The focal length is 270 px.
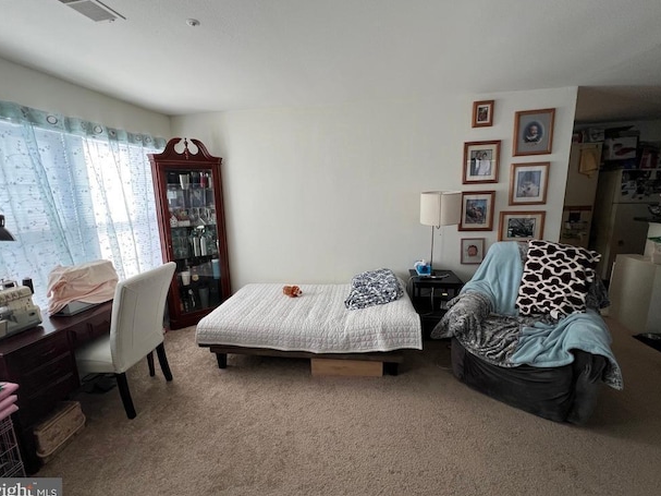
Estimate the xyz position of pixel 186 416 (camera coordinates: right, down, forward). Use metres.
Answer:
(-0.96, 1.12, 1.80)

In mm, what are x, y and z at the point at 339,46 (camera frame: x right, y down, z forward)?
(51, -1268, 1682)

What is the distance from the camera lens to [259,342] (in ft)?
7.00

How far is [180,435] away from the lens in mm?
1663

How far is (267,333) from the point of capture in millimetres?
2126

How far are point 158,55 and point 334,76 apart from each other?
4.04 feet

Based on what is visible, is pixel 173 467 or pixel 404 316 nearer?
pixel 173 467

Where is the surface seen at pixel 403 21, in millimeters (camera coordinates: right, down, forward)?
(389, -1221, 1447)

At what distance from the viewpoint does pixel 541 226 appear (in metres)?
2.77

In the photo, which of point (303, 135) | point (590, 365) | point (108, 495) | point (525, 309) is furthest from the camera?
point (303, 135)

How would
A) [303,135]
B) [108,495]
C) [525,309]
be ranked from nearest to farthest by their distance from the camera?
1. [108,495]
2. [525,309]
3. [303,135]

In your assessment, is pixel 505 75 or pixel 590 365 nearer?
pixel 590 365

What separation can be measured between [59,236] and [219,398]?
5.61ft

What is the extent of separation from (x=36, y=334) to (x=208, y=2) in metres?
1.99

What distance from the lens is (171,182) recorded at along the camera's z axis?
2.79m

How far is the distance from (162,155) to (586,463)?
381 centimetres

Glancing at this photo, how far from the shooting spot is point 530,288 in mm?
2178

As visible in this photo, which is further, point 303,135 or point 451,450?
point 303,135

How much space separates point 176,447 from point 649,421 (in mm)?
2855

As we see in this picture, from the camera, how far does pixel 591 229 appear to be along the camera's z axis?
413 cm

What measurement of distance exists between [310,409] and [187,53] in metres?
2.48

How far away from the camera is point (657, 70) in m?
2.10

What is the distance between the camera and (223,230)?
3.12m
